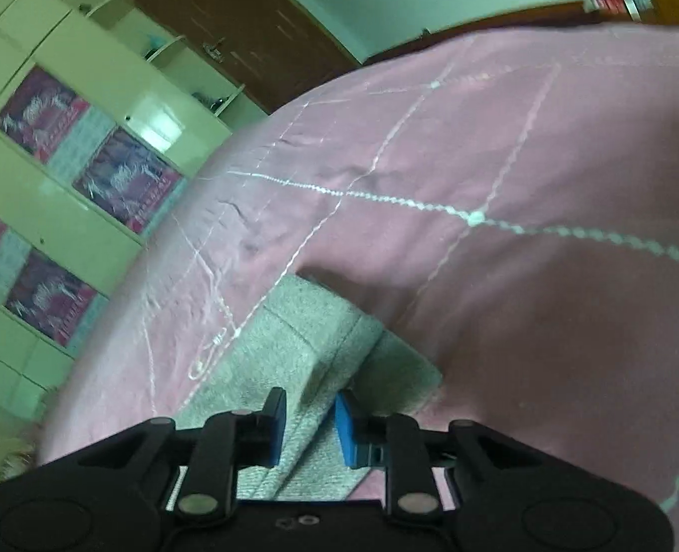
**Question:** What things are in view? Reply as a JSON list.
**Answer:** ["robot gripper", "folded grey cloth", "pink bedspread", "cabinets", "brown door", "shelves", "wall"]

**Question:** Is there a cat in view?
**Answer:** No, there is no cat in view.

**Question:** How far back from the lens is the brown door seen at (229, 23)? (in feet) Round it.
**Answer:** 7

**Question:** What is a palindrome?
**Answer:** A palindrome is a word or phrase that reads the same forwards and backwards, such as "level".

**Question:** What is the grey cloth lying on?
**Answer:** A pink bedspread with pale stitched lines.

